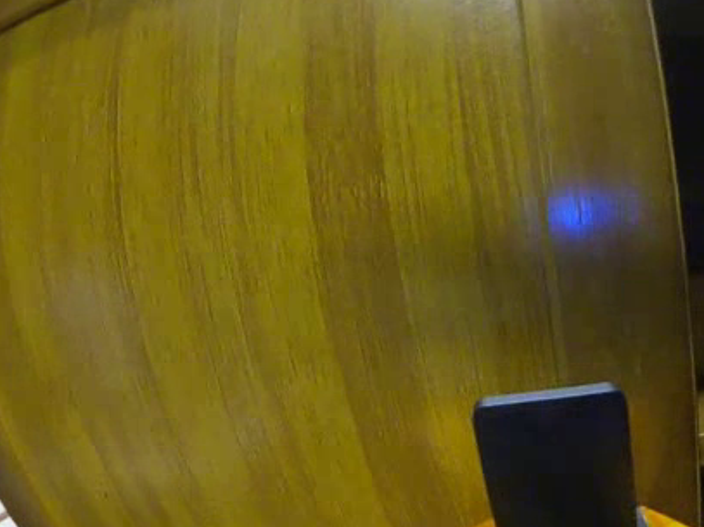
From the camera, how far is the point at (658, 424), in mm? Answer: 117 mm.
Where along the depth axis is the point at (492, 412), counting from the camera, in mm? Answer: 104 mm.
Is the point at (561, 25) less than 300 mm from the camera? Answer: Yes.
how far is the point at (339, 247) from the point at (625, 85) in real life
Use mm. Answer: 82 mm.
How far is the point at (339, 247) from me, looking through this camera, in mm? Answer: 137 mm.
Not the pixel distance, the real one: how far is the point at (334, 184) from the point at (561, 25), in mm? Answer: 69 mm.
